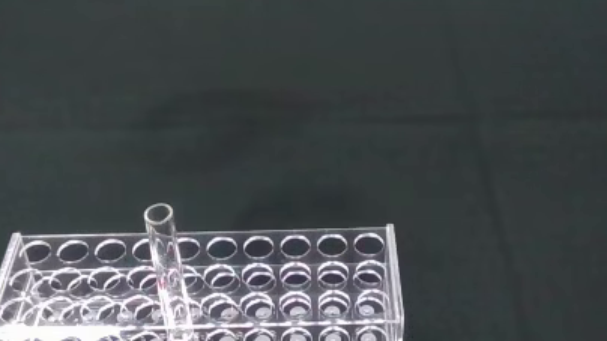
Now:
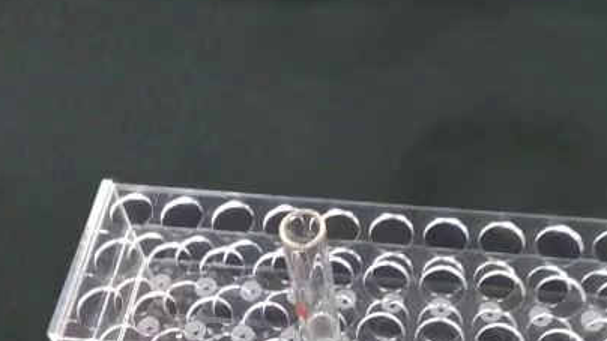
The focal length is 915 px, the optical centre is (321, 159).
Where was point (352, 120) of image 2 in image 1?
[195, 201]
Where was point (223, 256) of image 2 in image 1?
[103, 284]
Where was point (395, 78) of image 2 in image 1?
[226, 172]
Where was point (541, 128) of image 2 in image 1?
[330, 196]
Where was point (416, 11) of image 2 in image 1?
[239, 128]
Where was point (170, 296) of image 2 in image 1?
[65, 316]
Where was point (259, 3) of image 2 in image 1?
[121, 130]
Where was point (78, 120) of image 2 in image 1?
out of view
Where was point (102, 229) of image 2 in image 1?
[15, 263]
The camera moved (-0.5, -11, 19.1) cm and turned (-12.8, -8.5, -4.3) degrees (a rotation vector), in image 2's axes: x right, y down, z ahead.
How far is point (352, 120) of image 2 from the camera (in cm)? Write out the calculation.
In image 1: (195, 201)
Lens distortion: small
Corrected for the turn = (195, 201) rotated by (12.8, 8.5, 4.3) degrees = (336, -9)
Shift in y = -9 − 120 = -129 px
Pixels from centre = -9 − 159 = -168 px
Depth = (focal length × move down − pixels from centre × move ahead) / shift = (915 × (-11) − (-168) × 19.1) / (-129) = (-10065 − (-3208.8)) / (-129) = -6856.2 / (-129) = 53.1 cm
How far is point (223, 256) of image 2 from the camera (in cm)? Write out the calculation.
In image 1: (103, 284)
Lens distortion: small
Corrected for the turn = (103, 284) rotated by (12.8, 8.5, 4.3) degrees = (243, 67)
Shift in y = 67 − 256 = -189 px
Pixels from centre = 67 − 159 = -92 px
Depth = (focal length × move down − pixels from centre × move ahead) / shift = (915 × (-11) − (-92) × 19.1) / (-189) = (-10065 − (-1757.2)) / (-189) = -8307.8 / (-189) = 44.0 cm
